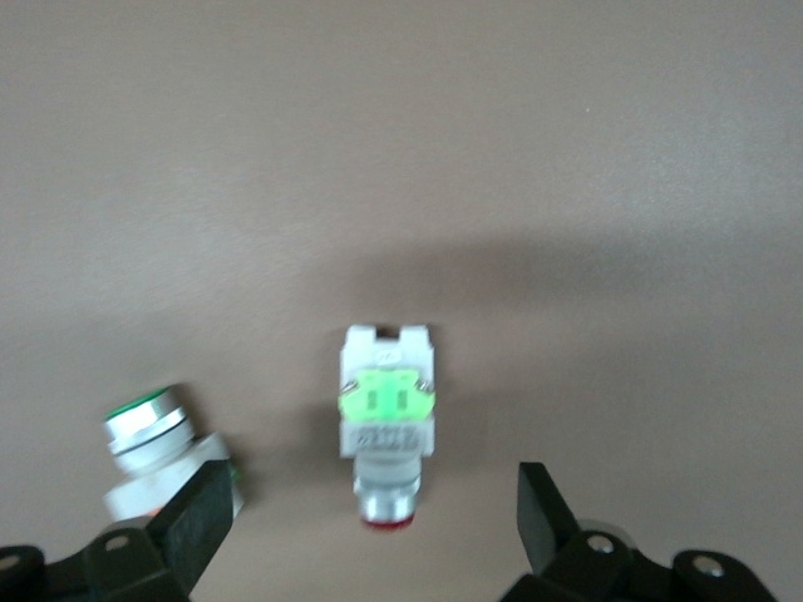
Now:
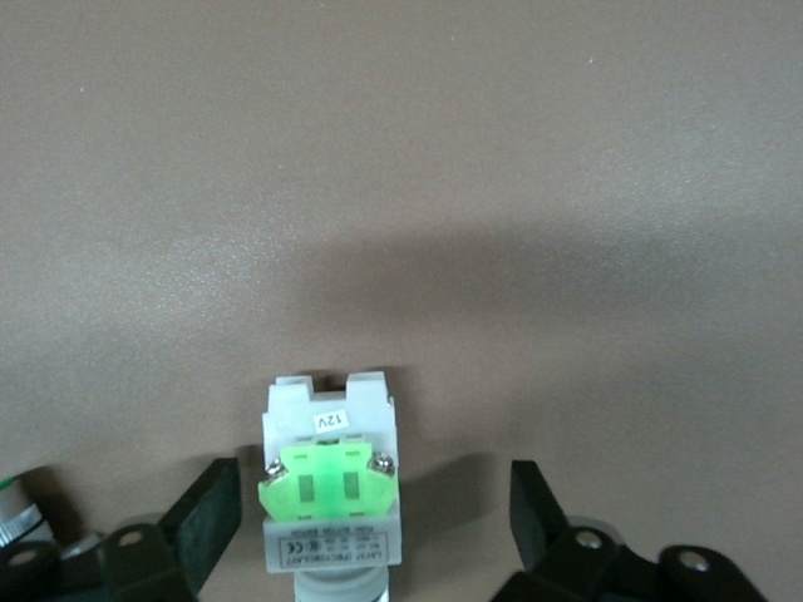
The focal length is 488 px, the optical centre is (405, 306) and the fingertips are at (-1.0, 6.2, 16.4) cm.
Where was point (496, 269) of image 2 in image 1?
[510, 257]
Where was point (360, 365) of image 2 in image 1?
[410, 321]
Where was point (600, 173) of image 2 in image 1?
[589, 192]
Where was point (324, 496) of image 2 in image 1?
[383, 405]
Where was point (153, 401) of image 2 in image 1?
[261, 340]
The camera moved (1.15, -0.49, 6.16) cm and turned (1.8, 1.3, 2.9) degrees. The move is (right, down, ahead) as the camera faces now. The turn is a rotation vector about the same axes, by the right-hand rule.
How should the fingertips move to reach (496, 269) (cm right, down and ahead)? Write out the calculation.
Same point in image 1: (510, 257)
Lens distortion: small
Without the rotation = (510, 257) rotated by (-1.8, -1.3, -2.9) degrees = (496, 268)
Parallax in y = 268 - 269 = -1 px, too small to triangulate
Estimated depth: about 15.5 cm
Right of the camera = (x - centre x) * depth / focal length = (496 - 405) * 15.5 / 488 = 2.9 cm
Down from the camera = (y - centre y) * depth / focal length = (269 - 306) * 15.5 / 488 = -1.2 cm
Offset = (right, down, depth) - fingertips = (2.9, -1.2, 15.5) - (-1.0, 6.2, 16.4) = (3.9, -7.4, -0.9) cm
Would closing now pinch that exact spot? no
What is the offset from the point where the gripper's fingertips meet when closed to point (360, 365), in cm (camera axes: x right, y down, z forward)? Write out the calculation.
Same point in image 1: (410, 321)
Lens distortion: small
Without the rotation = (410, 321) rotated by (-1.8, -1.3, -2.9) degrees = (400, 336)
Parallax in x = 400 - 360 = 40 px
Pixels from centre = 400 - 405 = -5 px
Depth = (focal length * move right - pixels from centre * move ahead) / parallax = (488 * 1.15 - (-5) * 6.16) / 40 = (561.2 - (-30.8)) / 40 = 592 / 40 = 14.8 cm
Right of the camera = (x - centre x) * depth / focal length = (360 - 405) * 14.8 / 488 = -1.4 cm
Down from the camera = (y - centre y) * depth / focal length = (365 - 306) * 14.8 / 488 = 1.8 cm
Offset = (right, down, depth) - fingertips = (-1.4, 1.8, 14.8) - (-1.0, 6.2, 16.4) = (-0.4, -4.4, -1.6) cm
Would closing now pinch that exact spot? no
